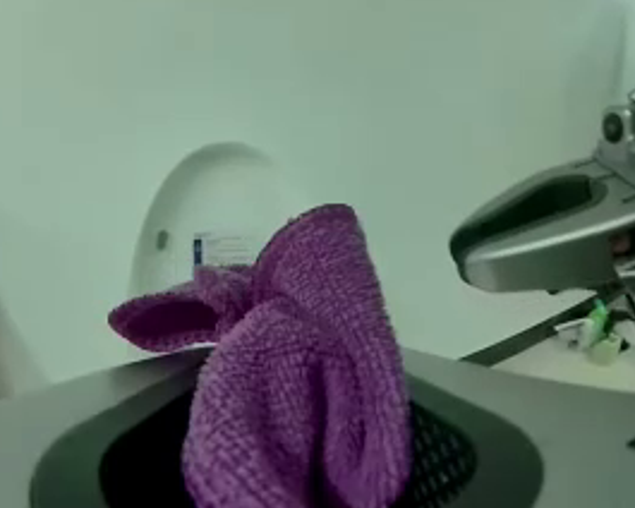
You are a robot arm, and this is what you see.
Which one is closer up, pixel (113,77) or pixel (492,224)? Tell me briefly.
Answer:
Pixel (492,224) is nearer.
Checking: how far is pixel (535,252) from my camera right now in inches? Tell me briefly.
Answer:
About 7 inches.
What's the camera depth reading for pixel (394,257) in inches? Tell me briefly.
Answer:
It's 46 inches away.
